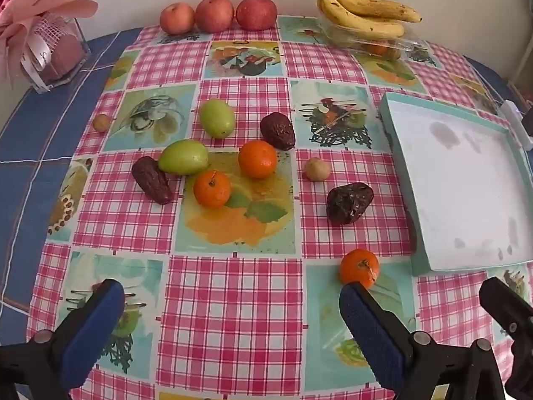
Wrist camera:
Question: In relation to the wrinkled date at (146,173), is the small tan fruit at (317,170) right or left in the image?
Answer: Right

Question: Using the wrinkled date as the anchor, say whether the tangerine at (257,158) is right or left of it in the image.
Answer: Right

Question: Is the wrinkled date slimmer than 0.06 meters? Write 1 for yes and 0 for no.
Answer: 1

